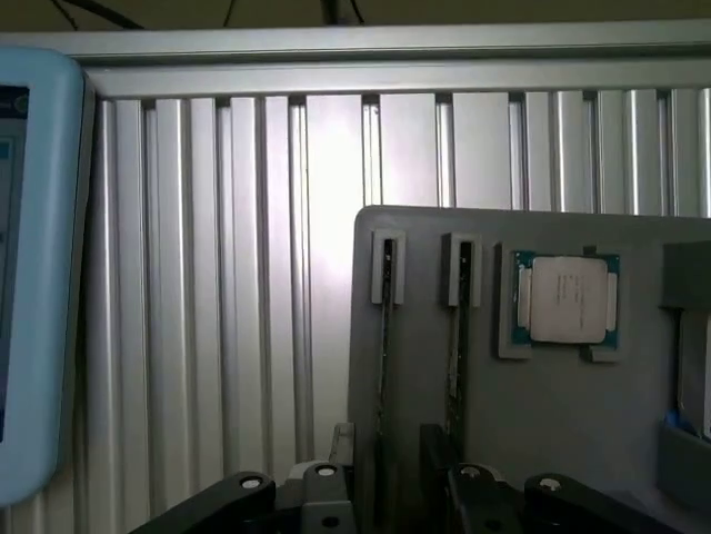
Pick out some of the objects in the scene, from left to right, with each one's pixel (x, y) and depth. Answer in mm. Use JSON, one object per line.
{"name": "light blue tablet device", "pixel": [47, 102], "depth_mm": 201}
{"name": "gray plastic tray", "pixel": [557, 409], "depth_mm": 226}
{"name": "silver metal block", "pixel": [694, 354], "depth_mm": 210}

